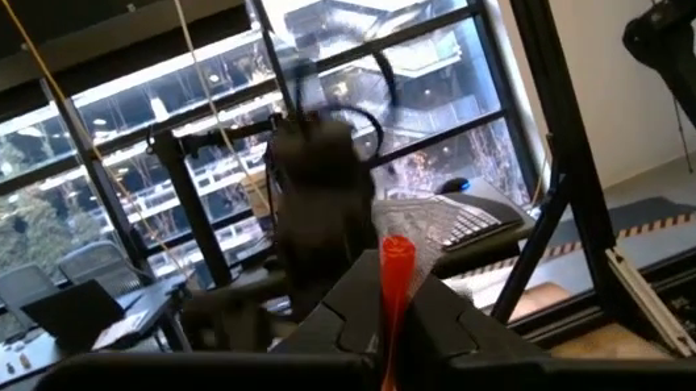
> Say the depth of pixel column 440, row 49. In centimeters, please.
322.5cm
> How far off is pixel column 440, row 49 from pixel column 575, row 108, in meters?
2.873m
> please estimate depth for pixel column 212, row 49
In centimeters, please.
295.8cm
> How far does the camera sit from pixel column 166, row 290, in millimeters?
2083mm
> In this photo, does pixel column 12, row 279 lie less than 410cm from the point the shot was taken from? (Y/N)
Y
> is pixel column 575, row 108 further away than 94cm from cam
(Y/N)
N
